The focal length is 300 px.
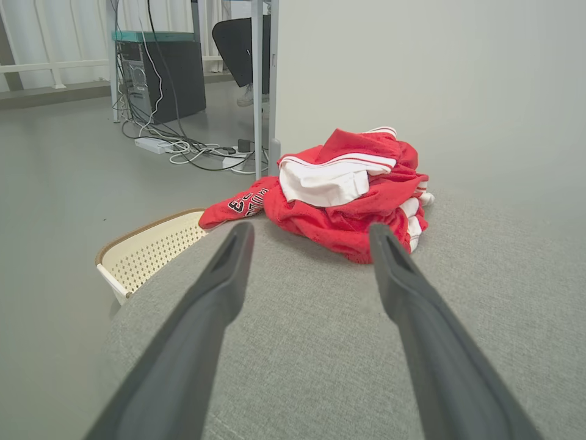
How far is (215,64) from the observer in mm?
3118

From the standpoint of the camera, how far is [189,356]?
64 millimetres

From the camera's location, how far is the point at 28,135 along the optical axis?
1.796 m

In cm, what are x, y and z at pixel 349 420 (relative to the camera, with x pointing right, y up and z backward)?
(3.7, -13.1, -19.3)

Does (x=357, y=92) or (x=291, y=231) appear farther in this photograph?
(x=357, y=92)

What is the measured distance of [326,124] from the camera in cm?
91.5

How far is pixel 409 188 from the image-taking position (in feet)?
0.992

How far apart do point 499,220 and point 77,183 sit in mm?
1518

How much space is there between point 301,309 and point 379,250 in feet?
0.619

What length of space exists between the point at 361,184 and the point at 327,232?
0.057 m

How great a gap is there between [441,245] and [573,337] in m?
0.141

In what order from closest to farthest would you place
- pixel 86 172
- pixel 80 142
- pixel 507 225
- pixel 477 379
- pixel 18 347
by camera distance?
pixel 477 379 → pixel 507 225 → pixel 18 347 → pixel 86 172 → pixel 80 142

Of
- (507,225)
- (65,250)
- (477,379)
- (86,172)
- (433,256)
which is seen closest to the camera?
(477,379)

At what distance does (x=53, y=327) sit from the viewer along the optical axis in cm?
71.7

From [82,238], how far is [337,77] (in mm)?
938

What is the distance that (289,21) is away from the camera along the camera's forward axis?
0.840 metres

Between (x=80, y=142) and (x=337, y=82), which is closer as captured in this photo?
(x=337, y=82)

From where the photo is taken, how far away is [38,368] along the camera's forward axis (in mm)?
628

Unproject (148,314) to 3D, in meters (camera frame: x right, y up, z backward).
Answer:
(-0.132, -0.086, -0.285)

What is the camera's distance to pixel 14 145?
1660 mm

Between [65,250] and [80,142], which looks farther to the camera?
[80,142]

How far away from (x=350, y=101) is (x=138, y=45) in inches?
54.49

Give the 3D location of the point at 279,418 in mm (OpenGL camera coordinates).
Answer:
(-9, -130, -198)
